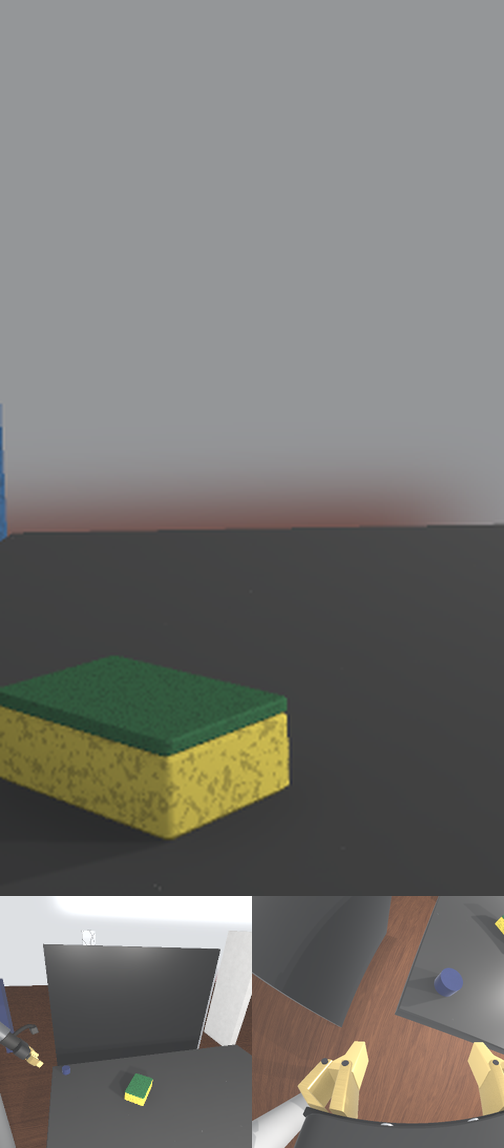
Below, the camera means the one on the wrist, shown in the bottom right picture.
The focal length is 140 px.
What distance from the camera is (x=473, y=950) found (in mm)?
179

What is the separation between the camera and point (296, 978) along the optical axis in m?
0.360

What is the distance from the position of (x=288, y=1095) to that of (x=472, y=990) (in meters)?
1.323

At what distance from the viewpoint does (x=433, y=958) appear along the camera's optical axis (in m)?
0.173

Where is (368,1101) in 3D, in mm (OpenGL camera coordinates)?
(-84, -565, -908)

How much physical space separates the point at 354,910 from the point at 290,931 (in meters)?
0.343

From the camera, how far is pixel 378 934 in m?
0.932

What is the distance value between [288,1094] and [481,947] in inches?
54.62

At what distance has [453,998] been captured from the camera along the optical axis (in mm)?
163

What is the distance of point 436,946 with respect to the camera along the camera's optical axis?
0.178m

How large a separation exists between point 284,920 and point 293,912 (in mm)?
30

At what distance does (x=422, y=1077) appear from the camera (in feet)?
3.069

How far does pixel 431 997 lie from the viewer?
163mm

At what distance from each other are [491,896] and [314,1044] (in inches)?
50.15

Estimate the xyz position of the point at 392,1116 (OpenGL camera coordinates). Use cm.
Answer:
(7.7, -69.3, -88.6)

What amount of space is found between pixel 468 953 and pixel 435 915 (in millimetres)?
96

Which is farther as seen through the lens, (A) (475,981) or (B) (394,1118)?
(B) (394,1118)

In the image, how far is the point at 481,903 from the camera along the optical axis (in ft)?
0.706

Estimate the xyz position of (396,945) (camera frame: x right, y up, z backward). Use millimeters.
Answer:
(141, 674, -1120)
